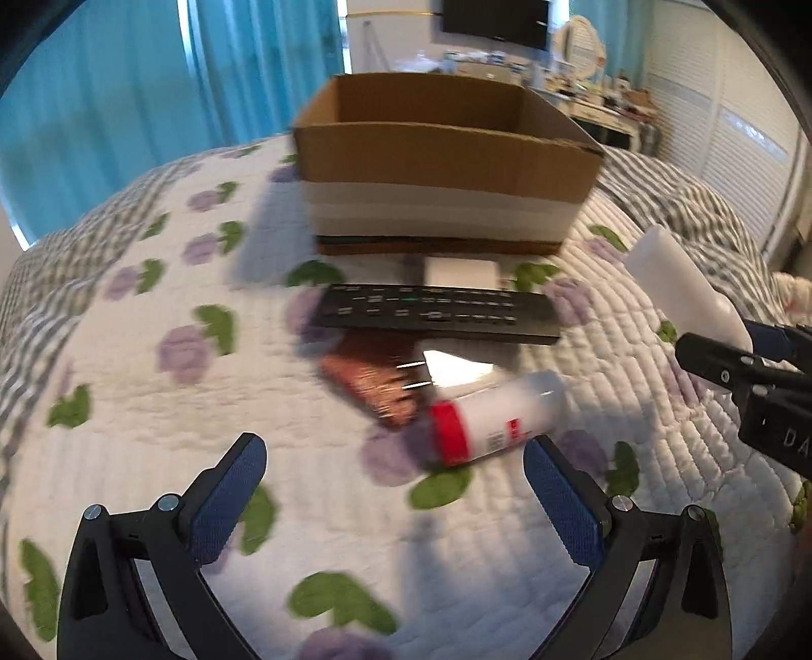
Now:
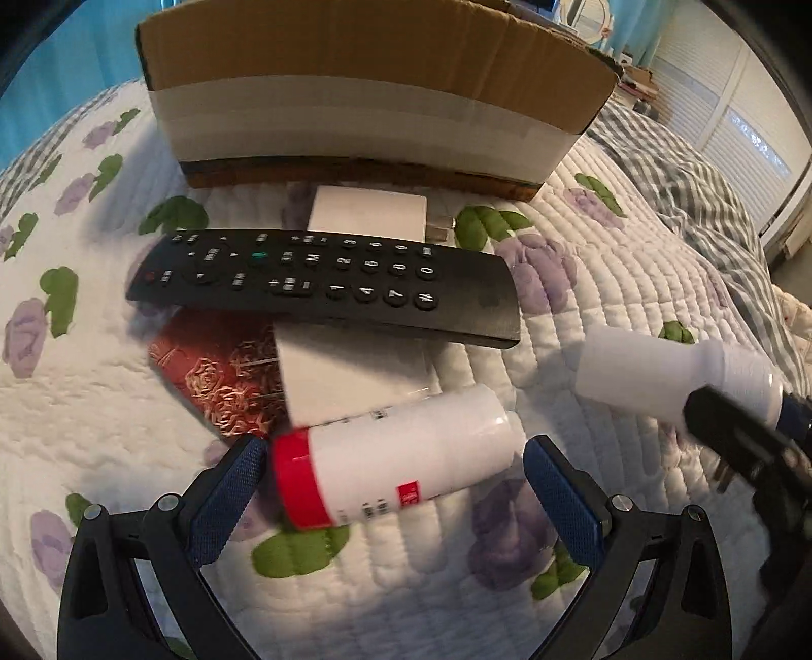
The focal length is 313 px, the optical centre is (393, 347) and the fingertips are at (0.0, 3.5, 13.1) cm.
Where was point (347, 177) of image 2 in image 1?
[439, 250]
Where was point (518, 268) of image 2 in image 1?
[556, 300]
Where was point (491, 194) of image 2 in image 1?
[530, 253]
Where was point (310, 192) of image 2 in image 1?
[416, 260]
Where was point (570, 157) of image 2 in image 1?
[583, 212]
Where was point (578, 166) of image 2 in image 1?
[590, 219]
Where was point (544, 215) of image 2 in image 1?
[568, 263]
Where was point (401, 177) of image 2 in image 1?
[471, 248]
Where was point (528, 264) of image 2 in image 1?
[562, 297]
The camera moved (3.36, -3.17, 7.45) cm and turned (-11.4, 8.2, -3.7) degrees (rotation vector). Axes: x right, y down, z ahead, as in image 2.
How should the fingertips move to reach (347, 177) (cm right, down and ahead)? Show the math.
Same point in image 1: (439, 250)
Lens distortion: too large to triangulate
Estimated depth ~ 14.8 cm
Right of the camera ~ -2.4 cm
Down from the camera ~ -9.1 cm
From the fingertips = (right, down, depth) - fingertips = (-2.4, -9.1, 14.8) - (0.0, 3.5, 13.1) = (-2.4, -12.6, 1.7) cm
Between the fingers? no
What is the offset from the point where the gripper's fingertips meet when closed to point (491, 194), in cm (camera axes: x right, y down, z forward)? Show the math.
Same point in image 1: (530, 253)
Lens distortion: too large to triangulate
Estimated depth ~ 15.9 cm
Right of the camera ~ 5.6 cm
Down from the camera ~ -8.9 cm
From the fingertips = (right, down, depth) - fingertips = (5.6, -8.9, 15.9) - (0.0, 3.5, 13.1) = (5.6, -12.4, 2.8) cm
Between the fingers? no
